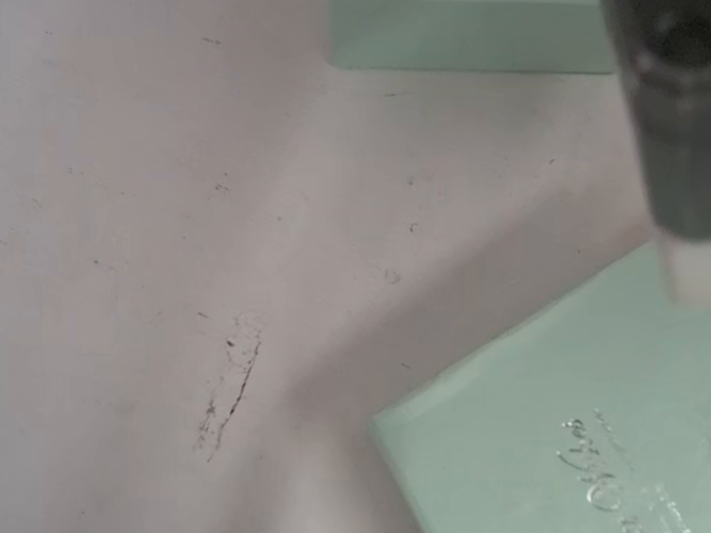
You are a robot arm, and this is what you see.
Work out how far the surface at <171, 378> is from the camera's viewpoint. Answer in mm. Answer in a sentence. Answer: Seen from the camera, the surface at <171, 378> lies at a depth of 206 mm.
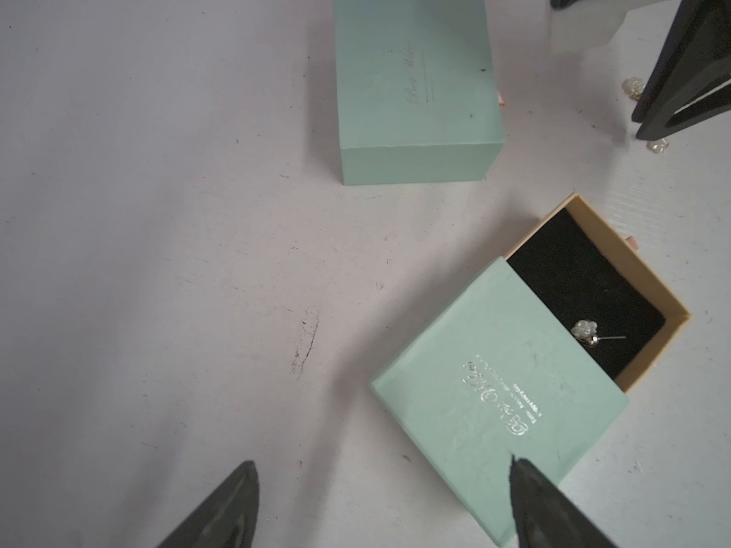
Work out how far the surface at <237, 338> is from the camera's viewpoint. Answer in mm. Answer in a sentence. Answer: Seen from the camera, the surface at <237, 338> lies at a depth of 179 mm.
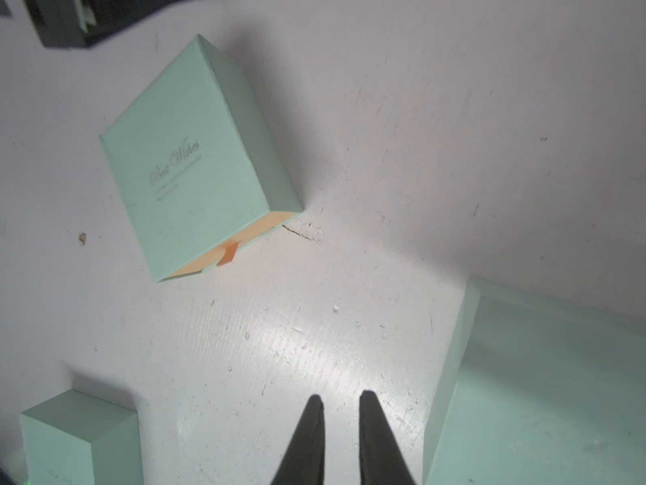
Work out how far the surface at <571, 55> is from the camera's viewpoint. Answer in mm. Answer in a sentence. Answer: Seen from the camera, the surface at <571, 55> lies at a depth of 122 mm.
